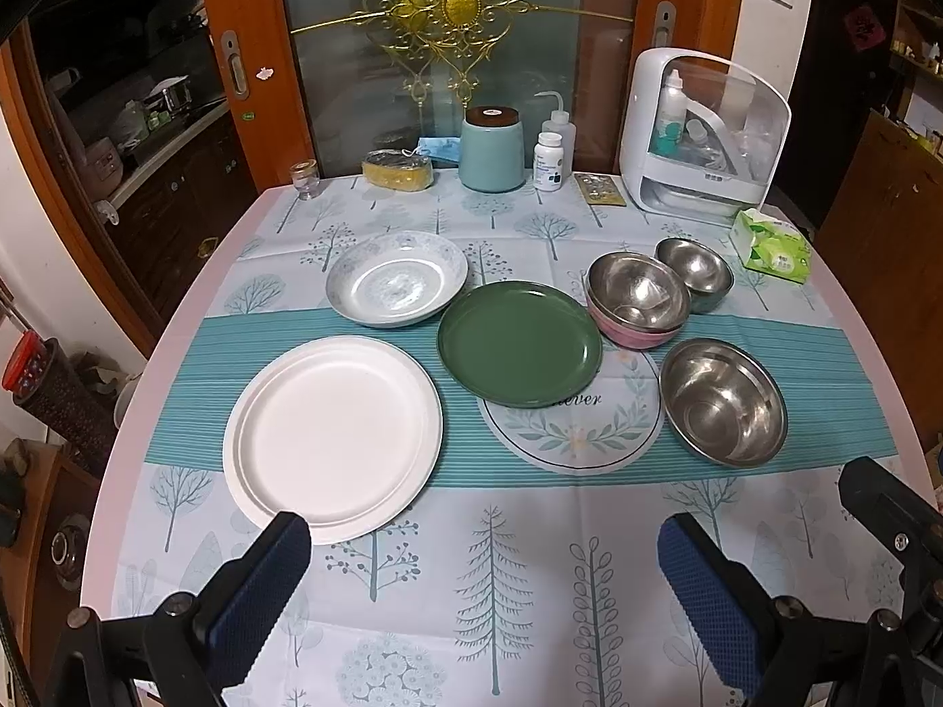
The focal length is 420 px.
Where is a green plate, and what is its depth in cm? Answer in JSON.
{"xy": [518, 345], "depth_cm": 44.4}
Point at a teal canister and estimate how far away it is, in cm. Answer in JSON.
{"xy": [491, 134], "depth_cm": 55.1}
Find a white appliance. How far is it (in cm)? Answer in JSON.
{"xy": [706, 180], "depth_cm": 52.2}
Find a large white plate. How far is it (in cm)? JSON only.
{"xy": [334, 436], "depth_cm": 38.9}
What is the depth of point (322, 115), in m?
0.616
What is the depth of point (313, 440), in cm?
38.7
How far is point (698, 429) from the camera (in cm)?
39.0
